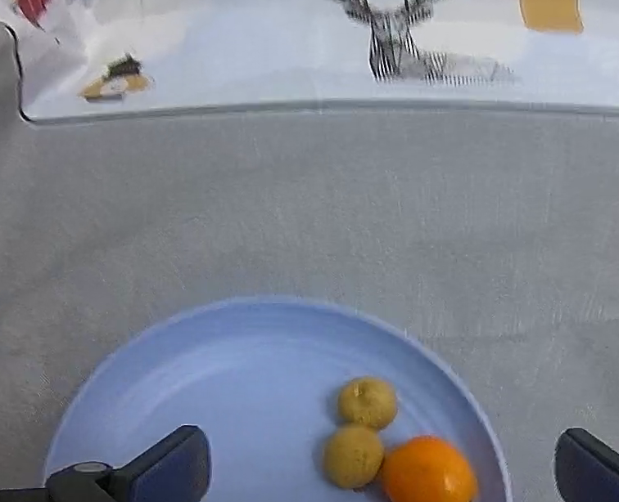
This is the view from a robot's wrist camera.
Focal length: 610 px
depth of the point at 476,321 = 31.9 cm
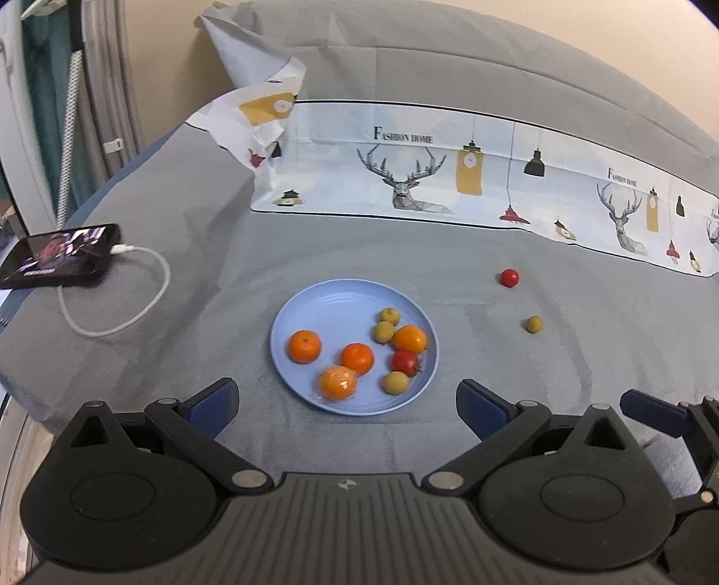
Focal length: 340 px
depth of the point at 215,192 = 43.0 cm
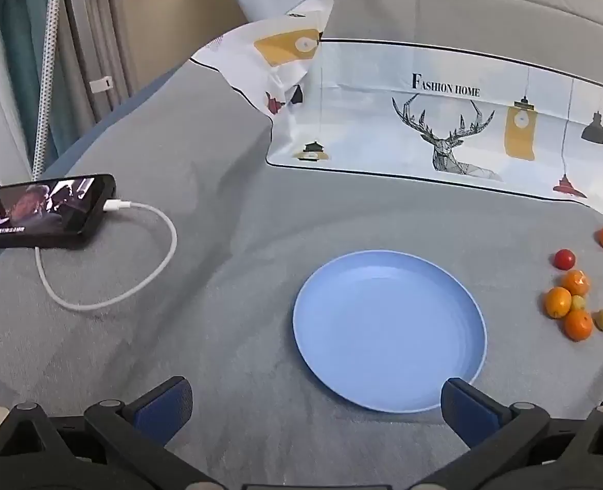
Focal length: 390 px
depth of the point at 364,479 = 27.2 cm
